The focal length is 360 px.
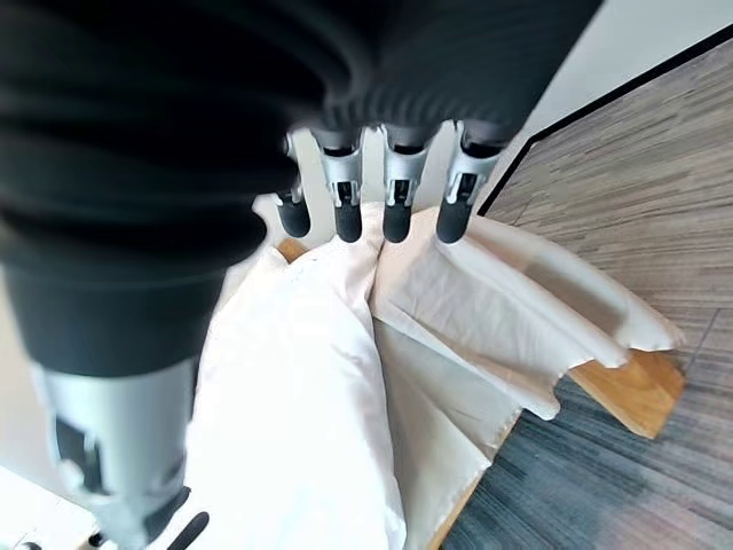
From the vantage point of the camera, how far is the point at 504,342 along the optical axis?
0.512 metres

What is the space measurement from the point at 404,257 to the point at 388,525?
319mm

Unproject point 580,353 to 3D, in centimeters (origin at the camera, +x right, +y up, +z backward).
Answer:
(32.5, -8.6, -51.1)

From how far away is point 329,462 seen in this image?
1.362ft

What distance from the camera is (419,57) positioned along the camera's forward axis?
0.065 metres

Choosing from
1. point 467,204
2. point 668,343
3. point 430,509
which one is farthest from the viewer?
point 668,343

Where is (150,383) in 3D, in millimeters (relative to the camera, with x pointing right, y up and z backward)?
(-36, -17, -66)

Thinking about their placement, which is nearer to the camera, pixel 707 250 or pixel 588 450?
pixel 588 450

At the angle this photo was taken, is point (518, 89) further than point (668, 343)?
No

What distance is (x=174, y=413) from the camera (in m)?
0.073

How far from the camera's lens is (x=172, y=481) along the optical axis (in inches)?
3.08

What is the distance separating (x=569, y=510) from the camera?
63.8 cm

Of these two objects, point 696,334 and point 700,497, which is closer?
point 700,497

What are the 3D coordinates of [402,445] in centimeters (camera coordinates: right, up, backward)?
(7.1, -20.4, -48.5)

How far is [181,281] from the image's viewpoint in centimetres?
6.2

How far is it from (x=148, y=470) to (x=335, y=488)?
0.387m

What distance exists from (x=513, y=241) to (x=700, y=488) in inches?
17.64

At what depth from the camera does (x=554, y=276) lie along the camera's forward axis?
0.517 meters

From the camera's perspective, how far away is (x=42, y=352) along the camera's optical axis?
6.0 centimetres

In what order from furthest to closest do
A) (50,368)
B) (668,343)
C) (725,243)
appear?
(725,243)
(668,343)
(50,368)

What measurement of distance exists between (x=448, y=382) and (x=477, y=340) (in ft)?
0.228

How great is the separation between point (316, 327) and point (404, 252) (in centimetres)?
16.2

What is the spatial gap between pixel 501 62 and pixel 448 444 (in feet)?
1.674
